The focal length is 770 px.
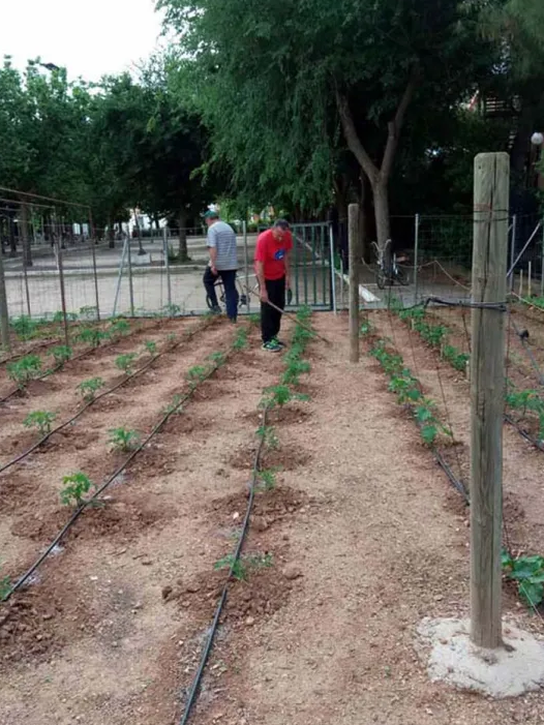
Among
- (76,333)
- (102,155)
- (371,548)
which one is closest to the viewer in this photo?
(371,548)

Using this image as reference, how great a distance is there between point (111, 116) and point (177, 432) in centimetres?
2237

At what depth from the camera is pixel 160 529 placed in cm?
437

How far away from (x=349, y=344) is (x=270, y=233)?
5.90ft

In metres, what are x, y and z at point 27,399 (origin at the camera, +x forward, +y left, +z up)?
(7.55, 2.41, -0.37)

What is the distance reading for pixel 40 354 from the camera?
1015 centimetres

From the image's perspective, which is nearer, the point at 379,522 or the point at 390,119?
the point at 379,522

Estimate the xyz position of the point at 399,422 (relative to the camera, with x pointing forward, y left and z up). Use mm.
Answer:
(6294, -1037, -490)

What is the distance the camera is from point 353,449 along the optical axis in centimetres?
565

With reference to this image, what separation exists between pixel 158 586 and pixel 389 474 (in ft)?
6.47

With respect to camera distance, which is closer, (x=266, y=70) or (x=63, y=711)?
(x=63, y=711)

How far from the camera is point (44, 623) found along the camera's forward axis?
3381mm

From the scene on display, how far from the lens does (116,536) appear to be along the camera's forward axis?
4.29 m

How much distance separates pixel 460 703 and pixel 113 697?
129 cm

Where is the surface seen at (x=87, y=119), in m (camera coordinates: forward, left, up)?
(30.00, 7.11, 9.33)

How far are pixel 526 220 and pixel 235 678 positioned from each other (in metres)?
13.7

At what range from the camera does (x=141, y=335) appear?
11.6m

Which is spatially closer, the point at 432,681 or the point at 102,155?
the point at 432,681

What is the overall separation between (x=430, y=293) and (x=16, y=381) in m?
9.00

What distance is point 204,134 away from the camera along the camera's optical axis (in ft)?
86.2

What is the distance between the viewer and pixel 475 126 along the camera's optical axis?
2045 cm

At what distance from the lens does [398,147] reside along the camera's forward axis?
1831 centimetres

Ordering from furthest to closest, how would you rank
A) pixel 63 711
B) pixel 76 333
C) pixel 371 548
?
pixel 76 333, pixel 371 548, pixel 63 711
